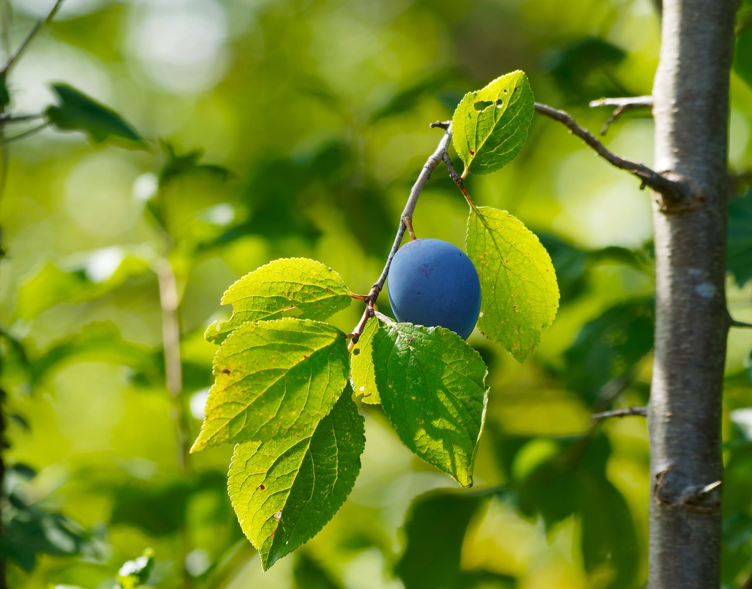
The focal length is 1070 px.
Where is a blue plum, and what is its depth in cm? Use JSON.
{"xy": [435, 285], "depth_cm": 24.2}
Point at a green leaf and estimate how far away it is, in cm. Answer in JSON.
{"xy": [295, 481], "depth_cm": 23.3}
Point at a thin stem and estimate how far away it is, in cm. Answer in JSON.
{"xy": [404, 223], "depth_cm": 23.6}
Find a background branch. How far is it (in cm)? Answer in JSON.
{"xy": [615, 159], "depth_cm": 28.1}
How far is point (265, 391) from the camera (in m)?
0.219
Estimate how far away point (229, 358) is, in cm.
21.7
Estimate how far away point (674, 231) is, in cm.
30.4
